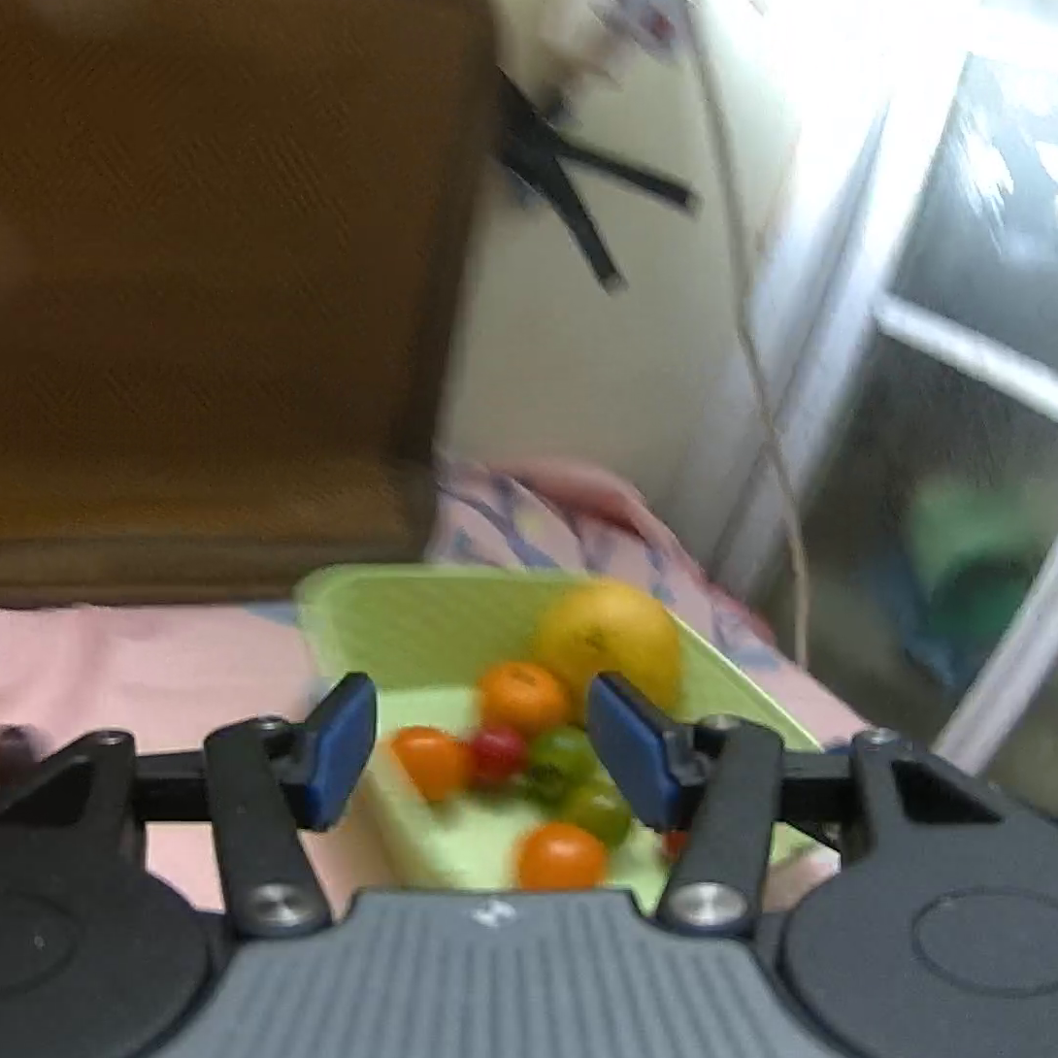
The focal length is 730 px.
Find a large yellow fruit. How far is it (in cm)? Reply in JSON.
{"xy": [602, 626], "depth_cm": 27.9}
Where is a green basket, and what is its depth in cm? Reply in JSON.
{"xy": [424, 631], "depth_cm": 29.0}
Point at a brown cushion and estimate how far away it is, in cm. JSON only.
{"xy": [133, 171], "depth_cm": 26.7}
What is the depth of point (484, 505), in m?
0.454
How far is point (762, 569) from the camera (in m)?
0.589
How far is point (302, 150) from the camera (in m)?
0.303
